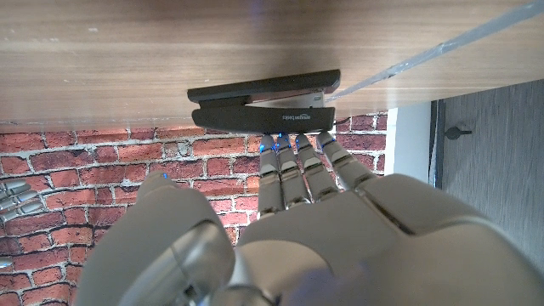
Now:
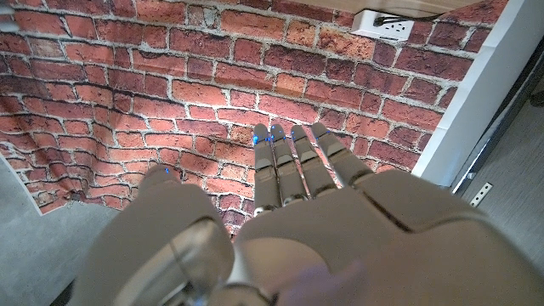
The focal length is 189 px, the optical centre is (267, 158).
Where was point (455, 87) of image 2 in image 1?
[383, 155]
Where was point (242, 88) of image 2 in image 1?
[218, 197]
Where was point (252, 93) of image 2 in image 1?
[227, 198]
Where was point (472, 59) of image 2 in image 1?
[385, 134]
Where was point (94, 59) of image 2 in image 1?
[75, 202]
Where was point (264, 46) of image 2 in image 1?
[231, 159]
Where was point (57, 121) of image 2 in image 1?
[25, 275]
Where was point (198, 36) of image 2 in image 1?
[174, 164]
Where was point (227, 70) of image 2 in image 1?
[203, 185]
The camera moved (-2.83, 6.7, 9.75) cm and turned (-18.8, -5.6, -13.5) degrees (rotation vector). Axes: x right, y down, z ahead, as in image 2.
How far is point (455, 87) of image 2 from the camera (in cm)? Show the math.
Same point in image 1: (383, 155)
Lens distortion: small, but non-square pixels can throw off triangulation
Depth by eye ≈ 57.1 cm
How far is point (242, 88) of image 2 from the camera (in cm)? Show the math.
Same point in image 1: (218, 197)
Lens distortion: small, but non-square pixels can throw off triangulation
Depth by eye ≈ 59.3 cm
